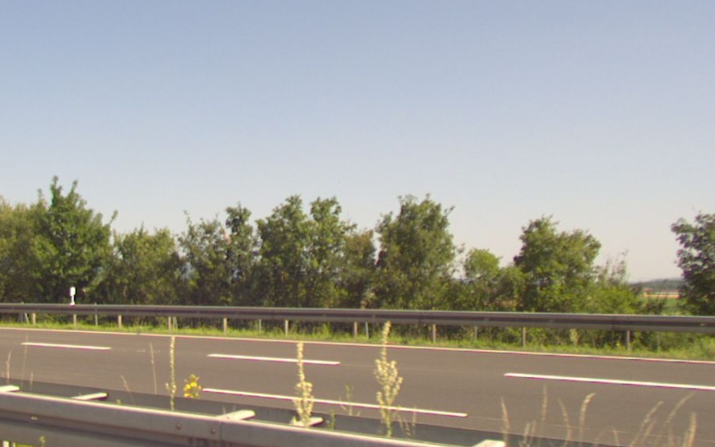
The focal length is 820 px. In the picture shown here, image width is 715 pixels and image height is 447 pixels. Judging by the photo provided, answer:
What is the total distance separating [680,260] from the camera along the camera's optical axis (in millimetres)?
24147

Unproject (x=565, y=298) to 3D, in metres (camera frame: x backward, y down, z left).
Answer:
(-23.05, 1.97, -5.31)

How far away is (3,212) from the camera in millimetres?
31533

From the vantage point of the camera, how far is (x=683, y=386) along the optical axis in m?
12.7

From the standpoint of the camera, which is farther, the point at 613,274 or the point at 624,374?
the point at 613,274

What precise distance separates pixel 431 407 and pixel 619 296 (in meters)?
13.1

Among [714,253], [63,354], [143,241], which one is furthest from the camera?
[143,241]

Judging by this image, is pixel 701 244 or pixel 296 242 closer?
pixel 701 244

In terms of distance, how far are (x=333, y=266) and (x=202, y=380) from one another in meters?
11.9

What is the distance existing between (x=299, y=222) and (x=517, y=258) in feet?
21.0

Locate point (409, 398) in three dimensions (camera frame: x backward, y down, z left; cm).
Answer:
(-1128, 230, -67)

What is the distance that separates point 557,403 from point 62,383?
24.3 ft

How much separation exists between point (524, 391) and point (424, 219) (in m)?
12.7

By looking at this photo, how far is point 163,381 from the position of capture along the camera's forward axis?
12928mm

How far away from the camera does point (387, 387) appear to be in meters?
12.4

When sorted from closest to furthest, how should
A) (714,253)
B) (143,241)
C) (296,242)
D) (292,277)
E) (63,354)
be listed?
(63,354) → (714,253) → (292,277) → (296,242) → (143,241)

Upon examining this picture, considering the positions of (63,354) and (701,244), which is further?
(701,244)

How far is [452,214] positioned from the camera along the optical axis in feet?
80.1

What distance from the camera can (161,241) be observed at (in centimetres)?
3021

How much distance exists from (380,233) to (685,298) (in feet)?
27.6

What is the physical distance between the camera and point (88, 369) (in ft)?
48.5

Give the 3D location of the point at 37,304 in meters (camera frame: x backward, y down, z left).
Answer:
(-31.01, 3.10, 12.72)

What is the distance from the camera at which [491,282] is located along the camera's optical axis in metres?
24.3
